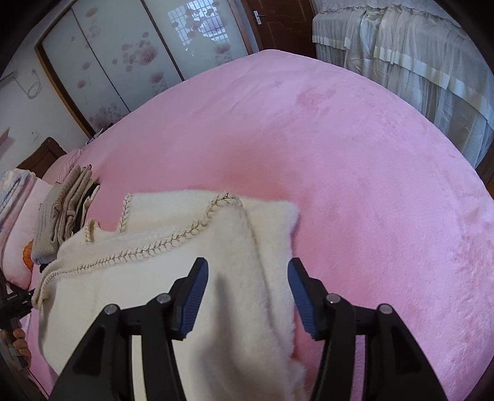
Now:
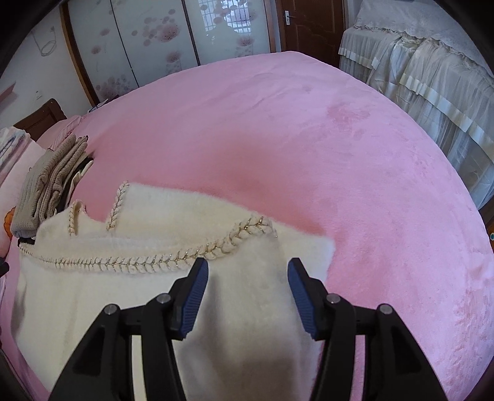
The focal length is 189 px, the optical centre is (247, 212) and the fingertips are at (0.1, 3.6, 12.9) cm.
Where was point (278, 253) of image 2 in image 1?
[245, 218]
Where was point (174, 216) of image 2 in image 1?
[171, 211]
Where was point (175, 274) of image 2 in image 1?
[171, 253]
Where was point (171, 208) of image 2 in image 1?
[168, 205]
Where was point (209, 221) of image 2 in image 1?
[197, 209]
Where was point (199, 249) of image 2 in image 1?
[186, 228]
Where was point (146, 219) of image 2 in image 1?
[149, 218]
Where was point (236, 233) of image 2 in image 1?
[210, 209]
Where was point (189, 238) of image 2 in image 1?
[180, 223]
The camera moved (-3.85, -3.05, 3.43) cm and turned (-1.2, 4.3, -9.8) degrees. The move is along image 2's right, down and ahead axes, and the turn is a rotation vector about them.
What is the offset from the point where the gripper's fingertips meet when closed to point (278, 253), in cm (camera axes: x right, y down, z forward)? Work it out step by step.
In image 1: (245, 218)
Lens distortion: small
Without the rotation = (245, 218) rotated by (1.2, -4.3, 9.8) degrees = (230, 212)
Disparity in x = 230 − 278 = -48 px
Pixels from centre = 230 − 247 = -17 px
Depth = (focal length × move right − pixels from centre × move ahead) ÷ disparity = (189 × (-3.85) − (-17) × 3.43) ÷ (-48) = (-727.65 − (-58.31)) ÷ (-48) = -669.34 ÷ (-48) = 13.9 cm
Right of the camera = (x − centre x) × depth ÷ focal length = (278 − 247) × 13.9 ÷ 189 = 2.3 cm
Down from the camera = (y − centre y) × depth ÷ focal length = (253 − 212) × 13.9 ÷ 189 = 3.0 cm
Offset = (right, down, depth) − fingertips = (2.3, 3.0, 13.9) − (0.1, 3.6, 12.9) = (2.2, -0.6, 1.0) cm
Between the fingers? maybe
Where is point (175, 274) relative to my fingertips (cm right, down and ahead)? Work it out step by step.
In image 1: (171, 253)
Lens distortion: too large to triangulate
Depth ≈ 14.9 cm
Right of the camera ≈ -6.2 cm
Down from the camera ≈ 5.4 cm
Offset = (right, down, depth) − fingertips = (-6.2, 5.4, 14.9) − (0.1, 3.6, 12.9) = (-6.3, 1.8, 2.0) cm
Between the fingers? no
